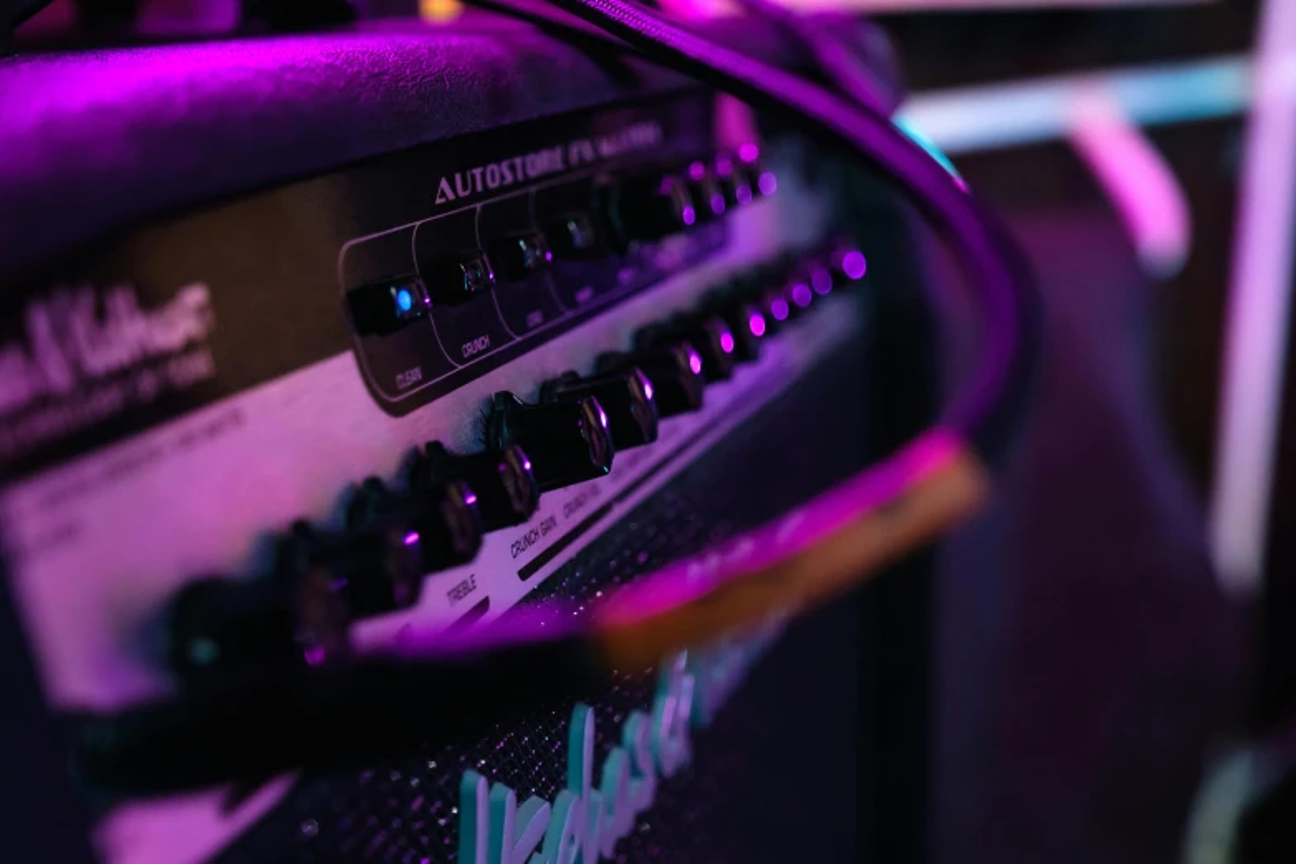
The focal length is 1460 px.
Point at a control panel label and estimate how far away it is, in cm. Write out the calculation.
Pixel: (548, 161)
Endpoints: (437, 192), (664, 131)
Apparent span = √((664 − 437)² + (192 − 131)²) = 235 px
True span ≈ 5.8 cm
Distance = focal length × true span / apparent span = 1460 × 5.8 / 235 = 36.0 cm
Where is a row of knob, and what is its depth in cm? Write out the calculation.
Pixel: (485, 482)
Endpoints: (177, 671), (858, 254)
Apparent span = √((858 − 177)² + (671 − 254)²) = 799 px
True span ≈ 16.2 cm
Distance = focal length × true span / apparent span = 1460 × 16.2 / 799 = 29.6 cm
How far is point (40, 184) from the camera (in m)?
0.229
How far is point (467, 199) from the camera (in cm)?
32.9
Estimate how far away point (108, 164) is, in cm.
23.6
